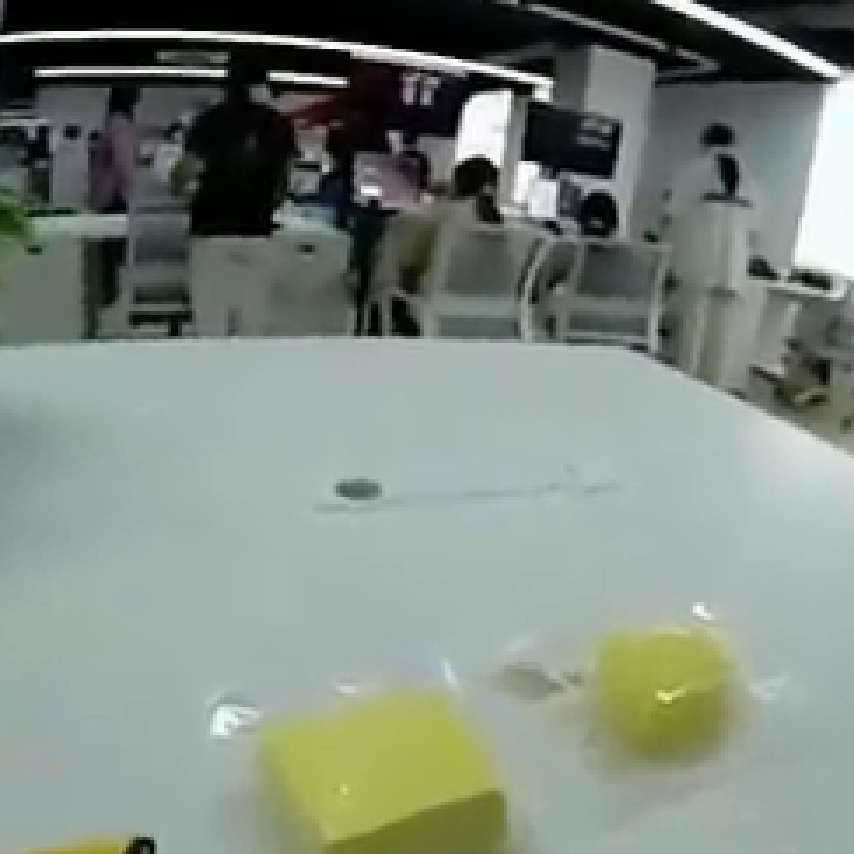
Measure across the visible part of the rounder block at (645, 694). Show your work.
Actual span ≈ 8.4 cm
Endpoints: (588, 702), (741, 683)
Span in the image = √((741 - 588)² + (702 - 683)²) = 154 px
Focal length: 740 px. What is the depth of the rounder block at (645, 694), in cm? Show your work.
Depth = focal length · actual span / span in the image = 740 · 8.4 / 154 = 40.4 cm
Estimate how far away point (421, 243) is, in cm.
285.4
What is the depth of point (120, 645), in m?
0.374
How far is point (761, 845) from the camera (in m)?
0.317
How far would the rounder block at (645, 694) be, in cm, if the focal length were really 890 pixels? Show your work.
Depth = focal length · actual span / span in the image = 890 · 8.4 / 154 = 48.5 cm
